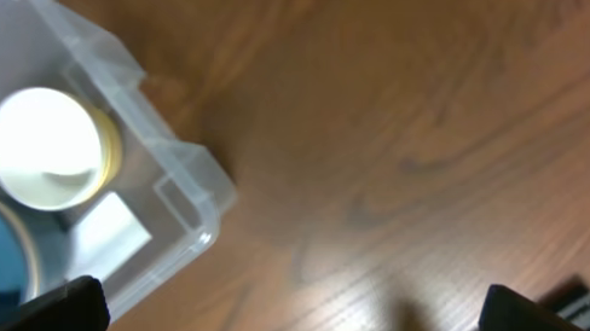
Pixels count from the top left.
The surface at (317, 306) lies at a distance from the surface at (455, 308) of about 14.2 centimetres.
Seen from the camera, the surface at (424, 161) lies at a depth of 39.5 centimetres.
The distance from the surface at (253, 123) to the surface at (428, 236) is 21.5 centimetres.
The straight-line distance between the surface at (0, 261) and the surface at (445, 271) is 49.1 centimetres.
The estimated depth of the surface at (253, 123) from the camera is 41.6 centimetres.
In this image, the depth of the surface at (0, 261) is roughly 43.6 centimetres.
